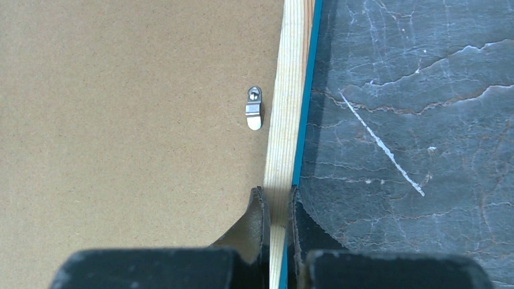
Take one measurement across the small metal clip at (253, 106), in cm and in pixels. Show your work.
True size ~ 2.3 cm
Endpoints: (253, 87), (254, 130)
Size in the image = sqrt((254 - 253)**2 + (130 - 87)**2) = 43 px
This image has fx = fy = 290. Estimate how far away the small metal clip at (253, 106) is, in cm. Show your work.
Depth = focal length * true size / size in the image = 290 * 2.3 / 43 = 15.5 cm
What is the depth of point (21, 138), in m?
0.19
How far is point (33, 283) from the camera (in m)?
0.20
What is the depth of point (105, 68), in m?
0.17
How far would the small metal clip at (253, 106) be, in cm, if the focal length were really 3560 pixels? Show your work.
Depth = focal length * true size / size in the image = 3560 * 2.3 / 43 = 190.4 cm
